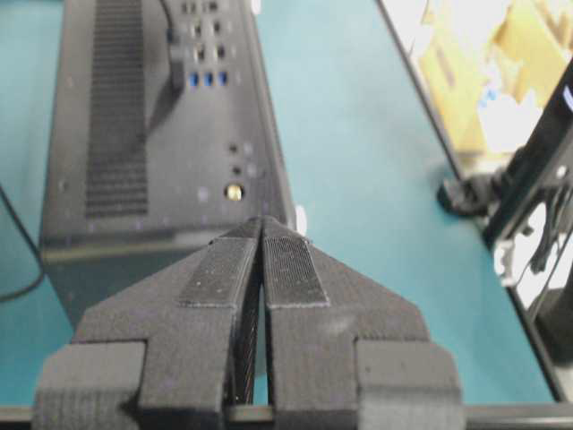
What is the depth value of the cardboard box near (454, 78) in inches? Around 58.4 inches.
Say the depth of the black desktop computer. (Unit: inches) Around 11.7 inches.
